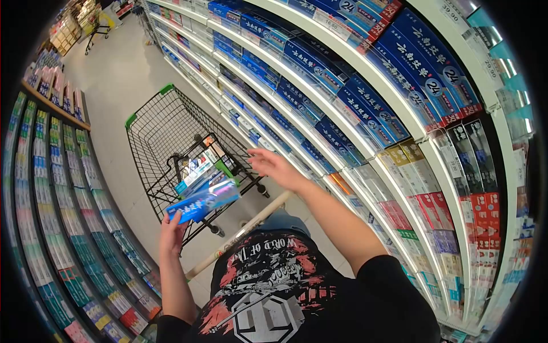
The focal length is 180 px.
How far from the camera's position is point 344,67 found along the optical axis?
0.42 metres

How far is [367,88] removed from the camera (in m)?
0.36

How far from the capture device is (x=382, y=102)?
13.81 inches

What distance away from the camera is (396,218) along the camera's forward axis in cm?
63.0

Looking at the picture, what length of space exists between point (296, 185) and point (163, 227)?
0.39m

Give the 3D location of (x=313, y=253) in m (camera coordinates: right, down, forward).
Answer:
(0.095, 0.175, 0.375)

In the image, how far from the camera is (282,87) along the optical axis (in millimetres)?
636

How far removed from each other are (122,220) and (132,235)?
163 mm

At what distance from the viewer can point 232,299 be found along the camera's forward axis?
9.52 inches

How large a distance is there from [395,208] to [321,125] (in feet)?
1.52

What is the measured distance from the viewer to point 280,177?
1.288 ft

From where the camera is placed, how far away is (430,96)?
22.4 centimetres

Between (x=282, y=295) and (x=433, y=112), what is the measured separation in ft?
1.57

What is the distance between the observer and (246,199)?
1303mm

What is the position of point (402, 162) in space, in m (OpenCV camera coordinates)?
(0.393, -0.048, 0.428)

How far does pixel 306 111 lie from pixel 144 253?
1638 mm

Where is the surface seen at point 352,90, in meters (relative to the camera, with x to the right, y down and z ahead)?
(0.217, -0.239, 0.399)

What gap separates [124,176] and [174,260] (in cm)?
139.9
